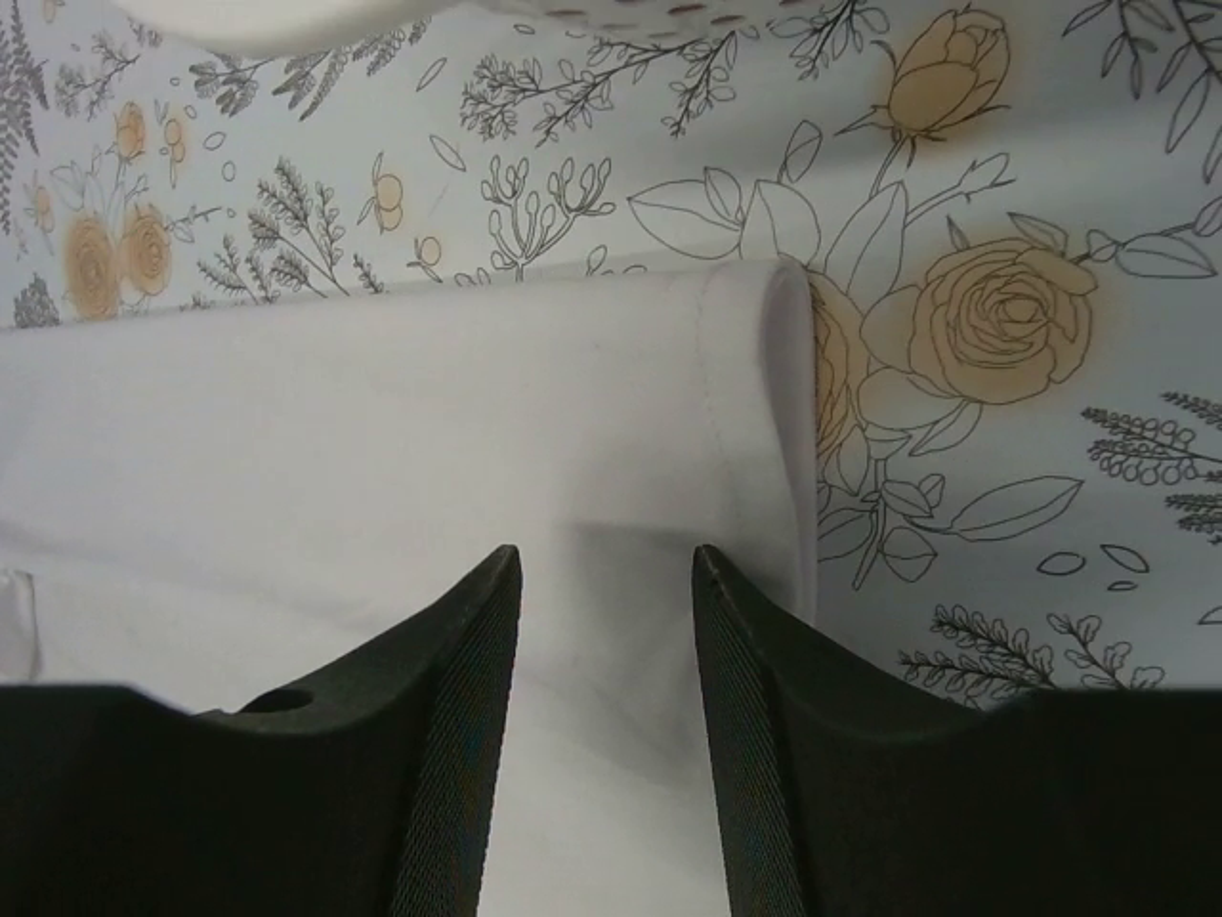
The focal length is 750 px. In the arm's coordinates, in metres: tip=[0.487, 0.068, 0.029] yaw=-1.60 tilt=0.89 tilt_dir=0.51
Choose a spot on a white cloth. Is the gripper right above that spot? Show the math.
White cloth: pixel (222, 524)
Where the gripper would land: (643, 547)
Gap right in the image ≈ -0.162 m
Gap up in the image ≈ -0.014 m (as if seen from straight overhead; perspective puts the point's pixel above the landing spot)
Image right, in the arm's axes = (cos(yaw), sin(yaw)) = (cos(-1.60), sin(-1.60)) = (-0.029, -1.000)
Image up, in the arm's axes = (-sin(yaw), cos(yaw)) = (1.000, -0.029)
Move = gap right × image right + gap up × image up = -0.162 × (-0.029, -1.000) + (-0.014) × (1.000, -0.029) = (-0.009, 0.162) m
Target = tip + move = (0.487, 0.068) + (-0.009, 0.162) = (0.478, 0.230) m
Length of the move = √((-0.009)² + 0.162²) = 0.162 m
Lined up (within 0.02 m)? 0.162 ≥ 0.02, so no
